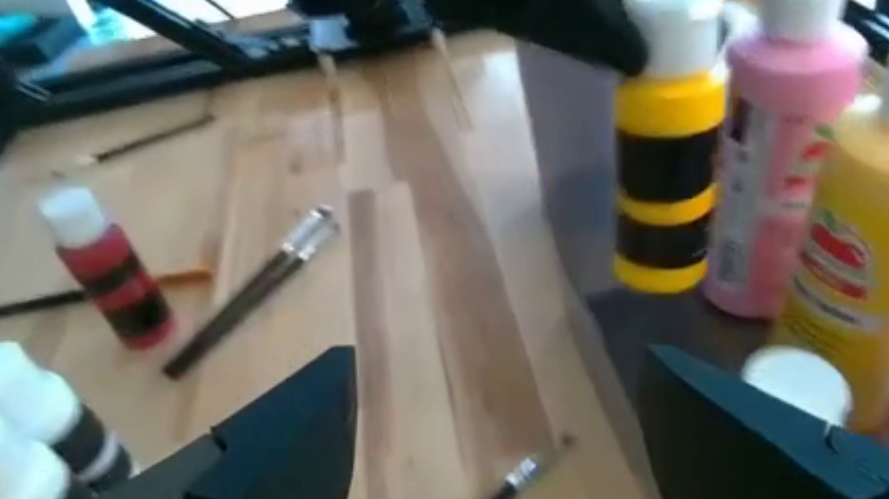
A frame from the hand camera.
After a quarter turn clockwise of the image, which of the yellow-labelled bottle at column 668, row 104 or the white cap at column 672, row 9 lies closer to the left edge?
A. the yellow-labelled bottle
B. the white cap
=> A.
Trimming the image from the bottom edge upward, which of the yellow-labelled bottle at column 668, row 104 or the white cap at column 672, row 9 stays visible longer?
A. the white cap
B. the yellow-labelled bottle
=> A.
Suppose you skip the red bottle at column 96, row 252 except when it is farther from the camera than the white cap at column 672, row 9. Do you skip the red bottle at column 96, row 252?
A. yes
B. no
=> B.
If the red bottle at column 96, row 252 were nudged slightly to the right from the camera's view, would the red bottle at column 96, row 252 and the yellow-labelled bottle at column 668, row 104 end up further apart or closer together?
A. closer together
B. further apart
=> A.
If both were the same real size, which would look smaller in the photo: the white cap at column 672, row 9 or the red bottle at column 96, row 252?
A. the white cap
B. the red bottle
=> B.
If this image were shown on a transparent display and viewed from its back, is the yellow-labelled bottle at column 668, row 104 to the left or right of the red bottle at column 96, row 252?
A. left
B. right
=> A.
